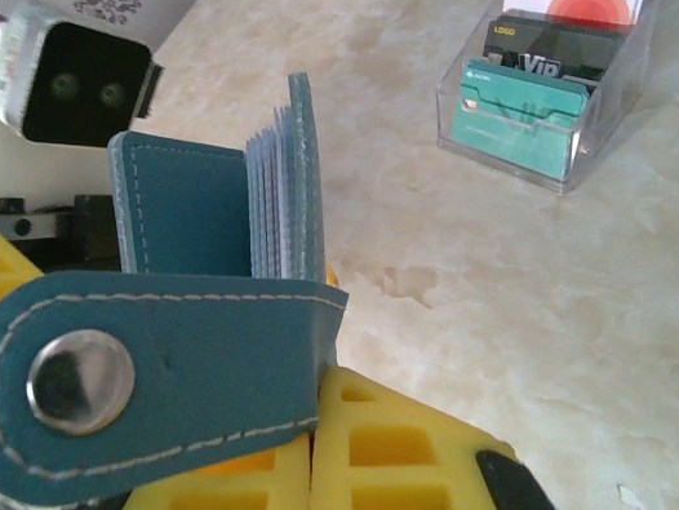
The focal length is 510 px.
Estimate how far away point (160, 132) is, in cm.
60.4
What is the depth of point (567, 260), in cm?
30.4
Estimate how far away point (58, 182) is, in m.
0.188
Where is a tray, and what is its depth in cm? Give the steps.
Location: (453, 110)
Edges: (475, 29), (638, 94)
Apparent span = sqrt((638 - 475)**2 + (94 - 29)**2) = 175 px
Actual span ~ 11.6 cm
Distance from the camera = focal length * actual span / apparent span = 510 * 11.6 / 175 = 33.8 cm
